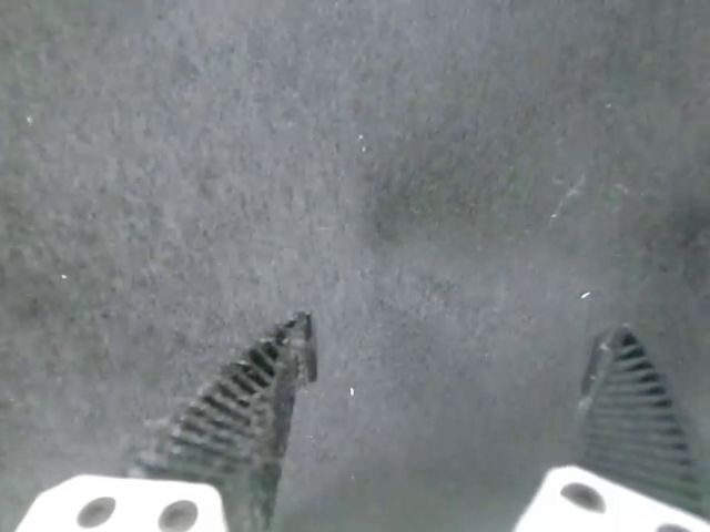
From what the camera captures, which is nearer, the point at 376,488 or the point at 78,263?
the point at 78,263

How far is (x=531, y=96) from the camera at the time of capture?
0.443 feet

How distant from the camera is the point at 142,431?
6.71 inches

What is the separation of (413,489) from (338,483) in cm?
2.7

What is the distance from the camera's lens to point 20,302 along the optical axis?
153mm

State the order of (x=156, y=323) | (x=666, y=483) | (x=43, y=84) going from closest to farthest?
(x=666, y=483)
(x=43, y=84)
(x=156, y=323)

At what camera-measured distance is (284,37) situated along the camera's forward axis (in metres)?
0.13

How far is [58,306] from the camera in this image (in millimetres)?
153

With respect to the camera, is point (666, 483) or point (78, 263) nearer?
point (666, 483)

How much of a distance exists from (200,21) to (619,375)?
12.5cm

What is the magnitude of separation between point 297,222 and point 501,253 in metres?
0.06

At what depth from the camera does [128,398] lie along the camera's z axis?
166 millimetres

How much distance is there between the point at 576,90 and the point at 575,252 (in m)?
0.05

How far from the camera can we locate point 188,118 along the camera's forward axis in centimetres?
13.5

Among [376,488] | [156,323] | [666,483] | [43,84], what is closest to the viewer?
[666,483]

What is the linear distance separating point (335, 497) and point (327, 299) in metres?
0.08

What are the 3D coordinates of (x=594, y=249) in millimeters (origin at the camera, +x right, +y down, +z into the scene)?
(73, -3, 151)

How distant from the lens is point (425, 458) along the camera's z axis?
178 mm

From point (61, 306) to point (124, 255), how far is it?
0.03 meters

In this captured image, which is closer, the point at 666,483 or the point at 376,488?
the point at 666,483

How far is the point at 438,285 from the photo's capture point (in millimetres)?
154

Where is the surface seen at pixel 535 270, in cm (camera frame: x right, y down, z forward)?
(5.6, 0.4, 15.3)

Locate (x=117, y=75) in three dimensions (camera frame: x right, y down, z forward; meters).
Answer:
(-0.060, -0.047, 0.131)
